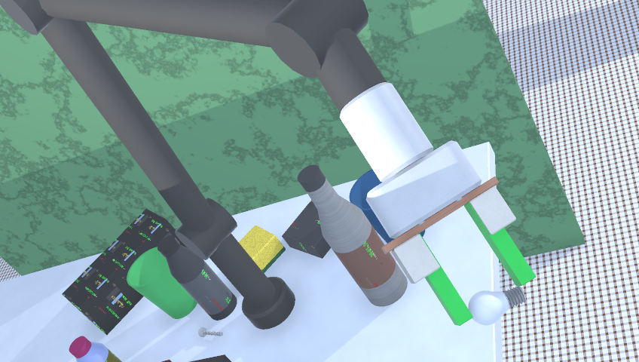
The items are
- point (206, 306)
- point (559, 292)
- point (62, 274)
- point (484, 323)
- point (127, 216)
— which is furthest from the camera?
point (127, 216)

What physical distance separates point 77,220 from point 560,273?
3.746ft

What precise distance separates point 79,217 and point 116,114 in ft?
3.76

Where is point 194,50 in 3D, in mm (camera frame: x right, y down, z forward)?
(-243, -253, 1565)

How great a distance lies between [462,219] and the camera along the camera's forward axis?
1131 millimetres

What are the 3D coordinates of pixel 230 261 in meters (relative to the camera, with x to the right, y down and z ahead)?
(-0.120, 0.109, 1.092)

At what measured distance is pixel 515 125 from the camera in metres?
1.59

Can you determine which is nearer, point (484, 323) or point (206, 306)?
point (484, 323)

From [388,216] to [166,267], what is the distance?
2.249 feet

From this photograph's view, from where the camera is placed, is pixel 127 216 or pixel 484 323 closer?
pixel 484 323

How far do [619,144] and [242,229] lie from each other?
1.05 metres

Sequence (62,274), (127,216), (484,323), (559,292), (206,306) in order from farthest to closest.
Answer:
(127,216) → (559,292) → (62,274) → (206,306) → (484,323)

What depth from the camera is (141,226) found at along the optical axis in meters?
1.38

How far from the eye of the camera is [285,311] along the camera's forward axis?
1150mm

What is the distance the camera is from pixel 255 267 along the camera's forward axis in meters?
1.13

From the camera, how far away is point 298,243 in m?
1.23

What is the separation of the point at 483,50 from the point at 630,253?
1.924 ft

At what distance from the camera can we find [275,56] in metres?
1.55

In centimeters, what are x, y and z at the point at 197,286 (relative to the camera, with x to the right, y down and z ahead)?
(-18.0, 15.4, 118.0)

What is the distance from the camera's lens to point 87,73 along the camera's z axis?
0.84 meters

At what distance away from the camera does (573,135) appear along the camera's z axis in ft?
6.73

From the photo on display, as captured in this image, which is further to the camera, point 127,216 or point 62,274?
point 127,216

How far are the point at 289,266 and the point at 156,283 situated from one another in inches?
8.00
